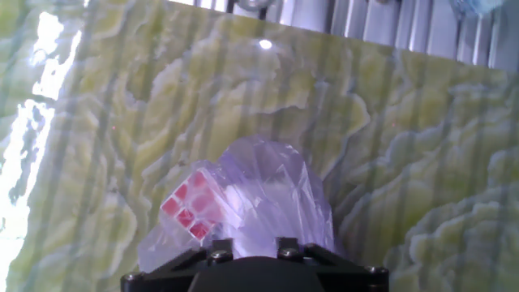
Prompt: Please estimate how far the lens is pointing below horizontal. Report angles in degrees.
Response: approx. 86 deg

